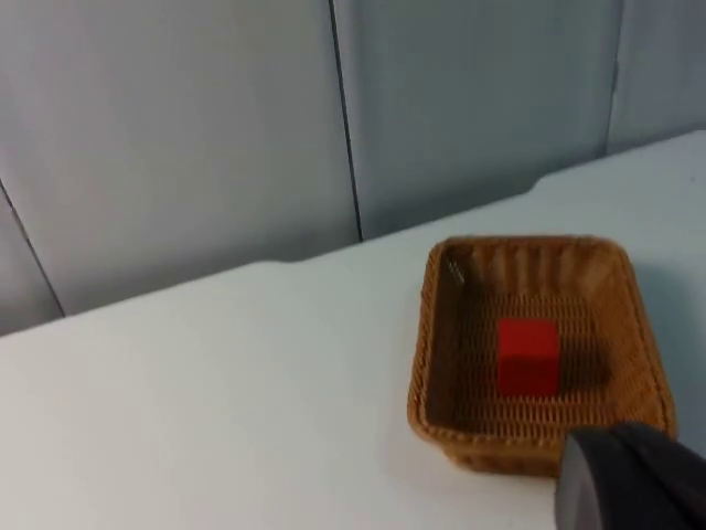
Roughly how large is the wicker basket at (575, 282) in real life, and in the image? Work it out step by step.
Actual span ≈ 20.3 cm
Edge pixels: (415, 356), (658, 356)
Apparent span = 658 - 415 = 243 px
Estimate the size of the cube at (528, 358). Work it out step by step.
Actual span ≈ 7.1 cm
Edge pixels: (528, 318), (528, 395)
Apparent span = 395 - 318 = 77 px
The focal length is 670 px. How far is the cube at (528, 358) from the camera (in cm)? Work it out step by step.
Depth = focal length · actual span / apparent span = 670 · 7.1 / 77 = 61.8 cm
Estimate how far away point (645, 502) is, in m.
0.089
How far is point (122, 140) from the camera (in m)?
0.763
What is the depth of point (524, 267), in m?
0.726
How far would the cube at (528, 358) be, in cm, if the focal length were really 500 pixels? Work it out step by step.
Depth = focal length · actual span / apparent span = 500 · 7.1 / 77 = 46.1 cm
